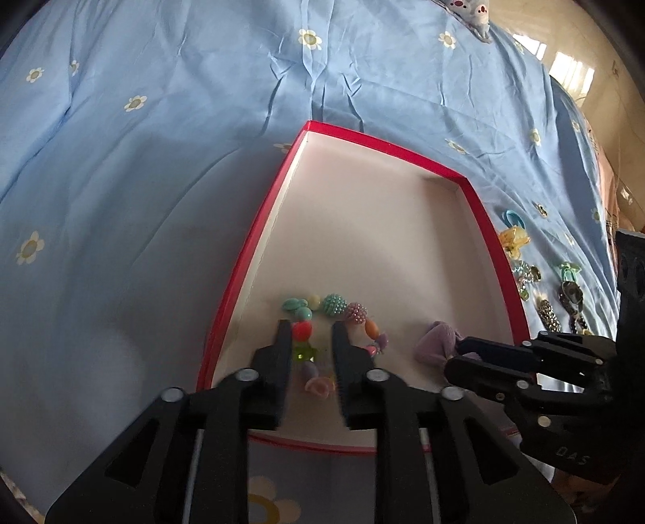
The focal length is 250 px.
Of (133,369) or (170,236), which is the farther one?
(170,236)

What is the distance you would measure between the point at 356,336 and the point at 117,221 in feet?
0.707

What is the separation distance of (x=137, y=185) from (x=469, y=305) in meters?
0.323

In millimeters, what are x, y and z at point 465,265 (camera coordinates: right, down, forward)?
(140, 1, 195)

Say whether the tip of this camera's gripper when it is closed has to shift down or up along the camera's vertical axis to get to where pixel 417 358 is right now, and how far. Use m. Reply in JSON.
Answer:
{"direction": "down", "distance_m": 0.024}

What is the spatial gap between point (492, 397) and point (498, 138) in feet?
1.852

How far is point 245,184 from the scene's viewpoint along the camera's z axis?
195 millimetres

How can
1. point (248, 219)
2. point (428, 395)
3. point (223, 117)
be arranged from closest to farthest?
point (428, 395) < point (248, 219) < point (223, 117)

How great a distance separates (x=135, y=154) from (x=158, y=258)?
0.622 ft

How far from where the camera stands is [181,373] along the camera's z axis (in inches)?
4.38

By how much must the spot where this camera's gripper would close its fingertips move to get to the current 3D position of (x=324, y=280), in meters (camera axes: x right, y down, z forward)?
(0.009, -0.025, 0.029)

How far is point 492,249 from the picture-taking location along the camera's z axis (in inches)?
7.60

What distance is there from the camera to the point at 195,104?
307 millimetres

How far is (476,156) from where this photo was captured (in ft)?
1.193

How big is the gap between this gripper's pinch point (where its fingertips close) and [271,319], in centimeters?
2.3

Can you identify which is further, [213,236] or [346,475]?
[213,236]

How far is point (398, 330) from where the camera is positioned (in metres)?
0.149

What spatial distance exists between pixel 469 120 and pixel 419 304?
1.558ft

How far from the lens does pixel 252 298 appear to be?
0.469 feet

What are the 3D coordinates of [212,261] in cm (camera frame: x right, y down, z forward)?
(-6.2, -0.2, 14.8)

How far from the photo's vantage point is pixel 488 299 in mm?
176

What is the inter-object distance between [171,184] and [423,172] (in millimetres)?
277

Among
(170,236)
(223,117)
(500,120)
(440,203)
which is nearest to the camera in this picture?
(170,236)

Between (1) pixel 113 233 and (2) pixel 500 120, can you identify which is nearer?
(1) pixel 113 233

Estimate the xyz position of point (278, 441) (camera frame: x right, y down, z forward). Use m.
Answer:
(-0.015, 0.079, 0.091)

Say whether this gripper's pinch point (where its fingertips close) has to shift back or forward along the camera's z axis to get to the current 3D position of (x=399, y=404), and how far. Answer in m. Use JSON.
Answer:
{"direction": "back", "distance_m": 0.067}

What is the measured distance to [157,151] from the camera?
0.751 ft
